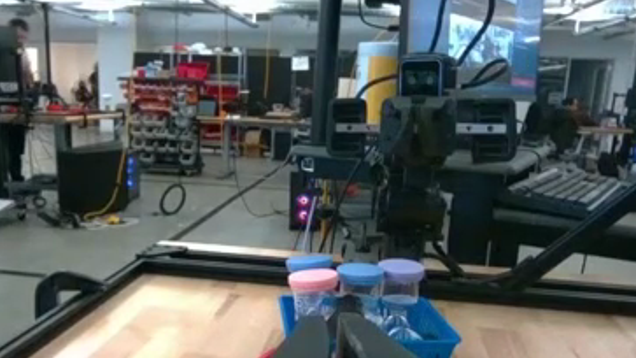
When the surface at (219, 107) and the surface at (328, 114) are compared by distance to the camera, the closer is the surface at (328, 114).
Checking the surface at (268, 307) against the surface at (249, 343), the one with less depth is the surface at (249, 343).
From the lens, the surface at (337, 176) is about 116.8 cm away.
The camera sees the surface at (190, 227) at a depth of 417.7 cm.
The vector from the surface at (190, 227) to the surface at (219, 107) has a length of 161.8 cm.
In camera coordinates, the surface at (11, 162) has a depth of 430.9 cm.
